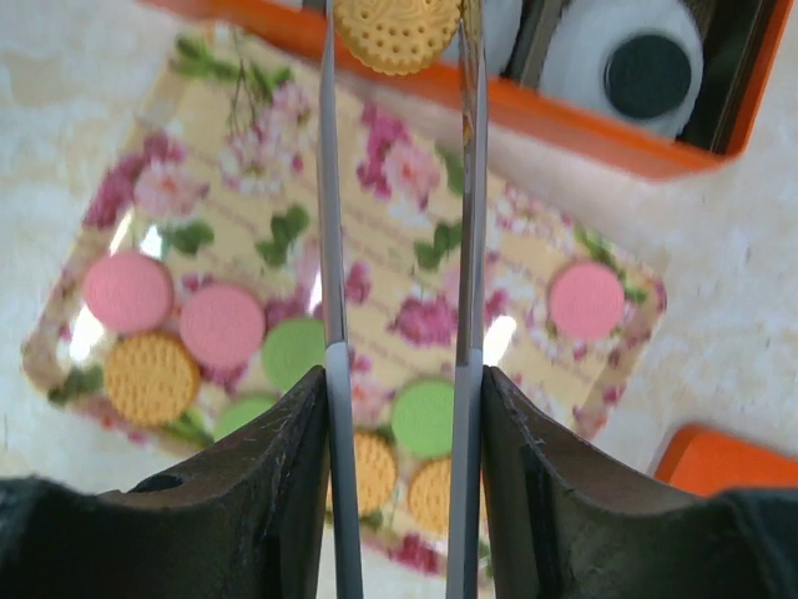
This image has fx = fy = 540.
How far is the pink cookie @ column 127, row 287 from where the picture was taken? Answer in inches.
Around 11.0 in.
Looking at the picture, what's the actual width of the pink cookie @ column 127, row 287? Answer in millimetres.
About 45 mm across.
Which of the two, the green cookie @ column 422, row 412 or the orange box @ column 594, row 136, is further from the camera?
The green cookie is further away.
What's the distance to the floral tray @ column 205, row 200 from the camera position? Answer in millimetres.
Somewhere near 285 mm.
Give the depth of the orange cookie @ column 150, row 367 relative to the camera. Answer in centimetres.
Approximately 28.1 cm.
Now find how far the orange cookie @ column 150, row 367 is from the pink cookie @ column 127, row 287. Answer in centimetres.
The distance is about 4.3 cm.
